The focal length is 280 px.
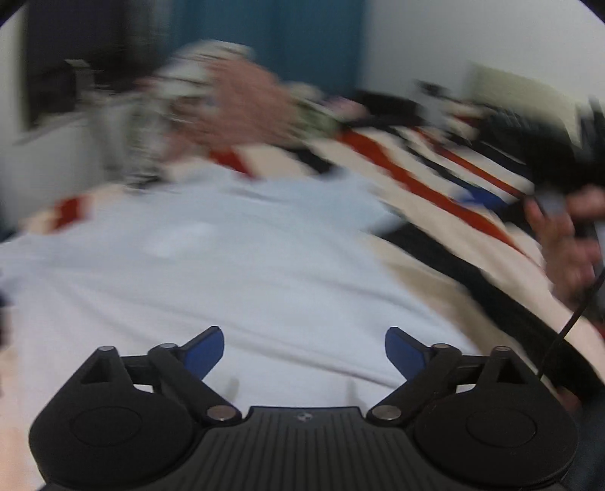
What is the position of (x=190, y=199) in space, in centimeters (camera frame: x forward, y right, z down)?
(45.0, -19.8, -10.3)

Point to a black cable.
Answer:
[567,329]

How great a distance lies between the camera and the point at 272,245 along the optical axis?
14.83 inches

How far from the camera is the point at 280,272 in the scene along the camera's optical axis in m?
0.336

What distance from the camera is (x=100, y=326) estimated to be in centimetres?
24.9

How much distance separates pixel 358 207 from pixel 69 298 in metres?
0.504

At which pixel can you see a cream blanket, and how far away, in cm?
(416, 181), 65.3 cm

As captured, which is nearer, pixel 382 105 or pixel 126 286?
pixel 126 286

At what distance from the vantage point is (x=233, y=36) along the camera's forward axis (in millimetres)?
1264

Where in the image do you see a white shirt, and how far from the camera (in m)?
[227, 272], 0.326 m

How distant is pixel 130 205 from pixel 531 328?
0.689 m

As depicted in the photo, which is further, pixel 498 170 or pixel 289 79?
pixel 289 79

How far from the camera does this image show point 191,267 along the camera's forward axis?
32.7 centimetres

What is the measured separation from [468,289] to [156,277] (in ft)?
1.377

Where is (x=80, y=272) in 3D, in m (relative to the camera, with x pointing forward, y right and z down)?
(0.302, -0.315, 0.019)

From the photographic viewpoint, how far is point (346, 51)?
166.8 cm

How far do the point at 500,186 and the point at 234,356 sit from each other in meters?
0.889

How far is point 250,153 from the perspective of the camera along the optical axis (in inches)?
26.80

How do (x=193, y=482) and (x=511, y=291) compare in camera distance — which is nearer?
(x=193, y=482)

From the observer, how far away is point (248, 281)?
1.049 ft
